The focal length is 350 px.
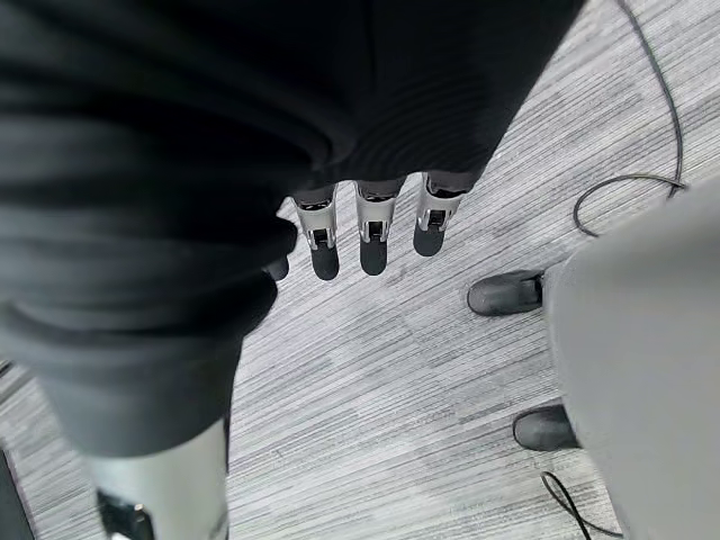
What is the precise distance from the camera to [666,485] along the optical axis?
0.460 ft

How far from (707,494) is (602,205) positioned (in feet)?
1.64

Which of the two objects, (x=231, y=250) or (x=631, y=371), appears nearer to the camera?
(x=231, y=250)

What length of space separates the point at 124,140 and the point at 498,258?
0.57 m

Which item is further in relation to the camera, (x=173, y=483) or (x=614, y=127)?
(x=614, y=127)

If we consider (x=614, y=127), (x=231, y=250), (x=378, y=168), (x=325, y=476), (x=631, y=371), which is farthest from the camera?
(x=325, y=476)

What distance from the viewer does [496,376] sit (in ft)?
1.86

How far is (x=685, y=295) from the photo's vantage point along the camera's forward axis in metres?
0.13

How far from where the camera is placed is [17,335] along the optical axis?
0.06 meters

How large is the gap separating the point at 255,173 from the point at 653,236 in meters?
0.17

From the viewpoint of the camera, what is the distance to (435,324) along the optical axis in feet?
1.93

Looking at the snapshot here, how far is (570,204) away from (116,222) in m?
0.61

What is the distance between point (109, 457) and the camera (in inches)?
2.61

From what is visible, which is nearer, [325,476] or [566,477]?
[566,477]

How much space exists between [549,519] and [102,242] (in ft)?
2.37

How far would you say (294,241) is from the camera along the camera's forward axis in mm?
81

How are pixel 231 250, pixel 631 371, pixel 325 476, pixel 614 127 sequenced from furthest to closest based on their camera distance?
pixel 325 476 > pixel 614 127 > pixel 631 371 > pixel 231 250

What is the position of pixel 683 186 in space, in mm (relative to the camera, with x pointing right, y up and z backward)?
(468, 140, -488)

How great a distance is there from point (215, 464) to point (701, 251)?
168mm

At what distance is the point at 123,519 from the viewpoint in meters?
0.07

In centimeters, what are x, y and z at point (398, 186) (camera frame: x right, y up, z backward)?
(2.2, 4.0, -13.9)

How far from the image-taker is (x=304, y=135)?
66mm

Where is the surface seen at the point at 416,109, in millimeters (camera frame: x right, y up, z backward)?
(15, 36, -73)
